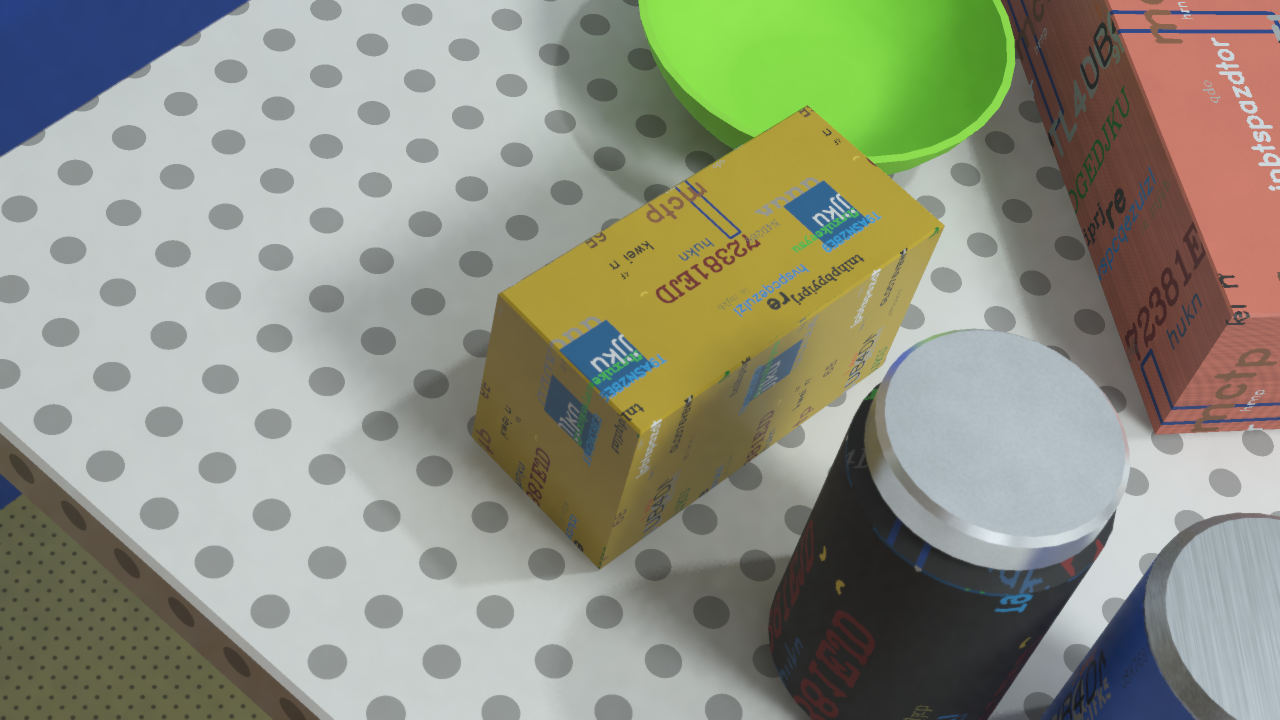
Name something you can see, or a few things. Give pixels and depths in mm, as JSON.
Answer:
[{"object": "bowl", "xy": [838, 68], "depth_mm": 764}]

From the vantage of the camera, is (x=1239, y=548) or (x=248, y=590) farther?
(x=248, y=590)

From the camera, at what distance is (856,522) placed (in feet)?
1.757

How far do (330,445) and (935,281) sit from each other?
220 mm

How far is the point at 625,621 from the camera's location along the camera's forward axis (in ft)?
2.019

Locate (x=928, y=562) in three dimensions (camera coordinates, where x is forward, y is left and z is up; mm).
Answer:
(522, -73, -51)

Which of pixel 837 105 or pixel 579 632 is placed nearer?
pixel 579 632

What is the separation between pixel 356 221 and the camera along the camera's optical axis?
0.688 metres

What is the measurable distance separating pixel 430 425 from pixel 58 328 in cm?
12.0

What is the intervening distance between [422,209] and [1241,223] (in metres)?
0.269

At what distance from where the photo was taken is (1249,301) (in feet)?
2.110

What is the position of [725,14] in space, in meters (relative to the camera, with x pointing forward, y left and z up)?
(0.763, -0.032, 0.128)

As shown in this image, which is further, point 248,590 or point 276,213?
point 276,213

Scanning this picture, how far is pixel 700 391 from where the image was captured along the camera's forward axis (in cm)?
57.7

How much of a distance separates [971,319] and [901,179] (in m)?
0.064

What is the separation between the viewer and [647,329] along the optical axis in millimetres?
586

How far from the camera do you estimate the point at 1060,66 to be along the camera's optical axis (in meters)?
0.753

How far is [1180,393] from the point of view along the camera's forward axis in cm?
67.3
